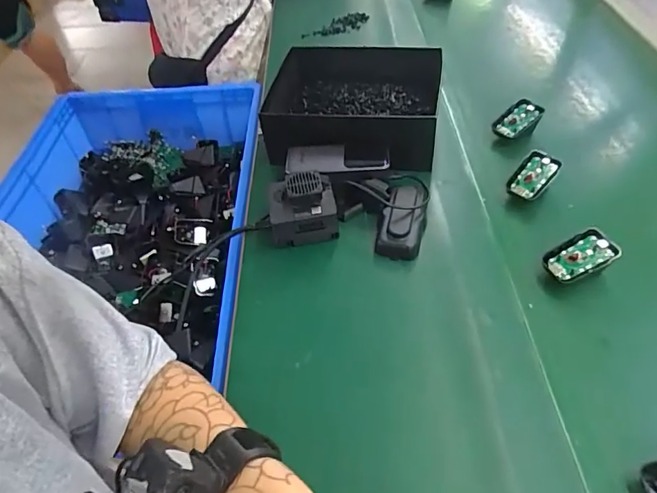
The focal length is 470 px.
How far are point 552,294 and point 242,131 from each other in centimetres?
66.7

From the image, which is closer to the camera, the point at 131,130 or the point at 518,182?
the point at 518,182

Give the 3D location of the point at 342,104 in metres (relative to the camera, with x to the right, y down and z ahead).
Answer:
(0.020, -0.208, 0.689)

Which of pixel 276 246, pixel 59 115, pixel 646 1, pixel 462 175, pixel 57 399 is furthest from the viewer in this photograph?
pixel 646 1

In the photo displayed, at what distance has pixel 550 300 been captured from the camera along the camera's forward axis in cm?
50.0

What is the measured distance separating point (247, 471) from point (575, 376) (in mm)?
327

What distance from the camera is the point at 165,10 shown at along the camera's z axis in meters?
1.02

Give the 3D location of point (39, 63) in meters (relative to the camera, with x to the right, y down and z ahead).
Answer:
(-1.254, -0.796, 2.038)

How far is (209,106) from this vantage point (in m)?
0.93

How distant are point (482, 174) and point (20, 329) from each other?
570 mm

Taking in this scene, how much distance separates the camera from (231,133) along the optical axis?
3.148 ft

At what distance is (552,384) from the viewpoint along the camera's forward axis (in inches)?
17.32

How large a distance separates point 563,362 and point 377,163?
0.30m

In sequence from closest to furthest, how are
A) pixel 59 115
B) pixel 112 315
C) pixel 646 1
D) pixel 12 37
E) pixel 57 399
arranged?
pixel 57 399
pixel 112 315
pixel 59 115
pixel 646 1
pixel 12 37

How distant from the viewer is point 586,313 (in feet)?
1.58

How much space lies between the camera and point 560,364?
1.484 ft

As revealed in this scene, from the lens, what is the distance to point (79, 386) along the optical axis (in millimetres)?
300

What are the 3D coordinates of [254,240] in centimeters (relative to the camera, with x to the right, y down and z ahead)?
(-9.0, -0.7, 56.7)

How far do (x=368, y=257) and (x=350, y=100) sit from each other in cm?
26.9

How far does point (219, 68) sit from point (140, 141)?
24.5cm

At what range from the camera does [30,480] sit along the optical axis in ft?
0.72

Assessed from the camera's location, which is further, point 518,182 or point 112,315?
point 518,182

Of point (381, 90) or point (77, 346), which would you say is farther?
point (381, 90)
